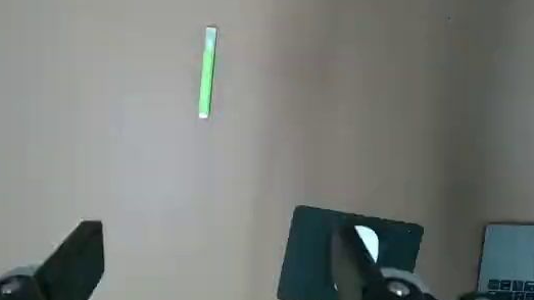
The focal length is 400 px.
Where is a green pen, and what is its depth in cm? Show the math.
Position in the image: (211, 31)
Endpoints: (203, 118), (211, 26)
Apparent size = sqrt((211 - 203)^2 + (118 - 26)^2) = 92 px
Physical size: about 13.7 cm
Distance = focal length * physical size / apparent size = 400 * 13.7 / 92 = 59.6 cm
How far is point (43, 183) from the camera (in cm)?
60.7
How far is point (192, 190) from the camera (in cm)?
61.0
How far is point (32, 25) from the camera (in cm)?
57.7
